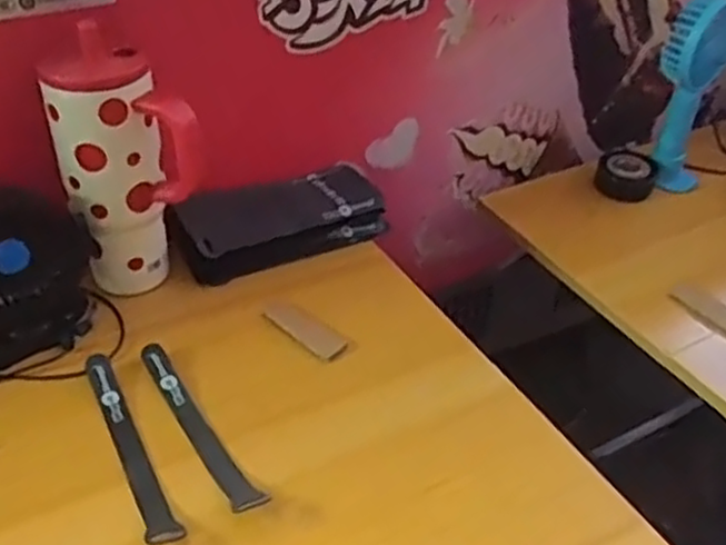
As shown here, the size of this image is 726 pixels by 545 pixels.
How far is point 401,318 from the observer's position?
0.705m

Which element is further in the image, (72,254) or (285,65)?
(285,65)

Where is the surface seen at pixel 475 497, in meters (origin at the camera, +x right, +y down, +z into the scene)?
(0.079, 0.160, 0.561)

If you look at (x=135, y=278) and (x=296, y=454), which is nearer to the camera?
(x=296, y=454)

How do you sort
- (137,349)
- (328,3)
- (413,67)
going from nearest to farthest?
(137,349), (328,3), (413,67)

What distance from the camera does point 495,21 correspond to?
0.840 metres

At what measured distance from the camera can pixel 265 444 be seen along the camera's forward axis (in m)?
0.593

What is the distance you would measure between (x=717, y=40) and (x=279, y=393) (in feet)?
1.940

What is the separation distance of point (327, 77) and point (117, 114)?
25.1 centimetres

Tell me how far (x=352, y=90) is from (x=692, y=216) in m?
0.510

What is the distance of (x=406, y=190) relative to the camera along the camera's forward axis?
3.037ft

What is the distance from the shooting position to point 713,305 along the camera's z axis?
31.70 inches

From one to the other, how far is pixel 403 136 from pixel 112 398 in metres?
0.432

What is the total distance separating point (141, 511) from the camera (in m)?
0.542

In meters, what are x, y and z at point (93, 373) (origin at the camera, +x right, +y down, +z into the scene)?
(-0.220, 0.082, 0.639)

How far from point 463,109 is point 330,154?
167 millimetres

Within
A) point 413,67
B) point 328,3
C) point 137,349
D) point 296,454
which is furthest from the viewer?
point 413,67

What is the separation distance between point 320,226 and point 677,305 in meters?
0.372

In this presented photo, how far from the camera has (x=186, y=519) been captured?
0.538 m

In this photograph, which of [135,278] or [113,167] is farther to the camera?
[135,278]

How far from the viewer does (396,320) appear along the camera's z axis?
0.703 metres

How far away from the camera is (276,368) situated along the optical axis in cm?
65.7

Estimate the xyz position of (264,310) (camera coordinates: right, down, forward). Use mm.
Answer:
(-90, 35, 718)
